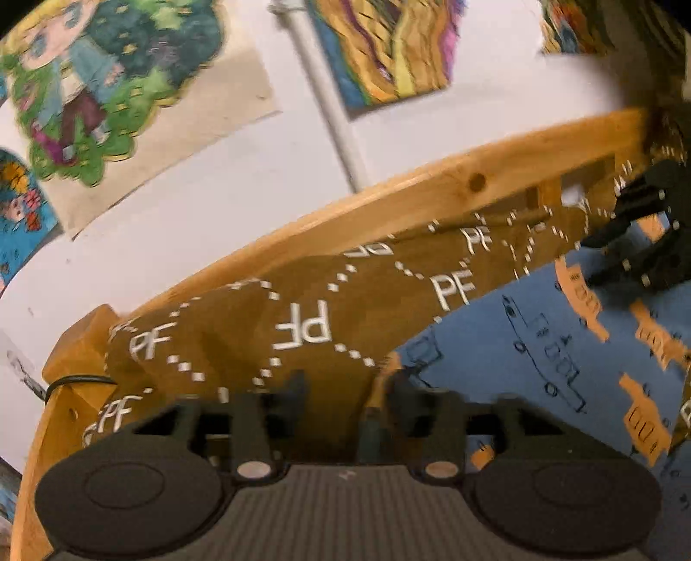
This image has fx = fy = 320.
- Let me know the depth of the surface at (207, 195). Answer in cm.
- 28.3 cm
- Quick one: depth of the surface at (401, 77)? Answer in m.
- 0.273 m
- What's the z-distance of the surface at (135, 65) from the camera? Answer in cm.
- 18.8 cm
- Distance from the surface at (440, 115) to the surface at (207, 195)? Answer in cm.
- 26.4 cm
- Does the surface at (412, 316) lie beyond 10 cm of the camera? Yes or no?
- yes
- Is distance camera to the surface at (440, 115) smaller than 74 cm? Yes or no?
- yes
